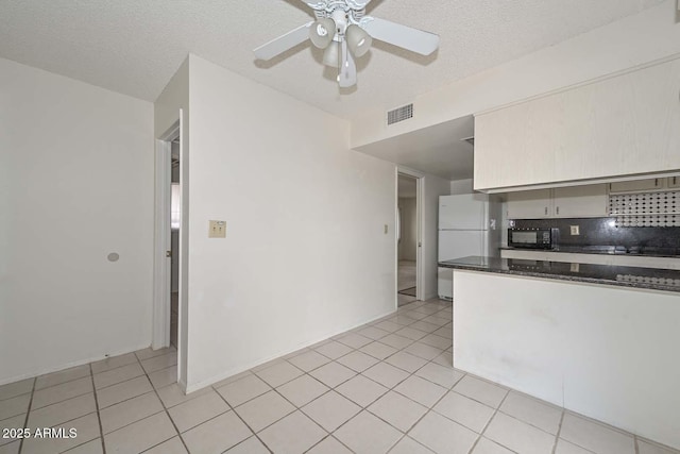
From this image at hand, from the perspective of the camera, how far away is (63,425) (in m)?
1.57

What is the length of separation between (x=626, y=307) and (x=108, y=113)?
14.1 ft

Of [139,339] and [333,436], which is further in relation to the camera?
[139,339]

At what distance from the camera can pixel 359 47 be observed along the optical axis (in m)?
1.38

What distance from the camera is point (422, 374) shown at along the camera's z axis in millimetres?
2158

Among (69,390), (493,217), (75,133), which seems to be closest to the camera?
(69,390)

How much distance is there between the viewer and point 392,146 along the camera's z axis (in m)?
3.01

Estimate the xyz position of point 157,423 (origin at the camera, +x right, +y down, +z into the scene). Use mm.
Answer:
(-1125, 1214, 1597)

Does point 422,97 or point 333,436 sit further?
point 422,97

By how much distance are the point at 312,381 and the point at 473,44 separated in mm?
2747

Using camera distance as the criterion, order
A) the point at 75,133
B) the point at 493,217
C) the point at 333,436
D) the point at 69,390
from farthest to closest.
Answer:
the point at 493,217
the point at 75,133
the point at 69,390
the point at 333,436

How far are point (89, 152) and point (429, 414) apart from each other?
349 centimetres

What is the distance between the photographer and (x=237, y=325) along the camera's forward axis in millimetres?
2170

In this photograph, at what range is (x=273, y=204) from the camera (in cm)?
241

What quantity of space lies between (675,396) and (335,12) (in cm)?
274

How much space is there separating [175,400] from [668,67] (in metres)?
3.71

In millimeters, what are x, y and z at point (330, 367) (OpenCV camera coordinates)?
(-80, 1237, 2281)

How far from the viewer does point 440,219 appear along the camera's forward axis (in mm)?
4492

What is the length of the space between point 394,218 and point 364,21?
2.73 meters

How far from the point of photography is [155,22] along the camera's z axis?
1.61m

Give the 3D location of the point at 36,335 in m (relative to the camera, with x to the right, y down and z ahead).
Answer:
(-2.47, 0.88, 2.10)

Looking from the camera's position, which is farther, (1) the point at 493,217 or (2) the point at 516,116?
(1) the point at 493,217

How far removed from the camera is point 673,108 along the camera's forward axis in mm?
1454
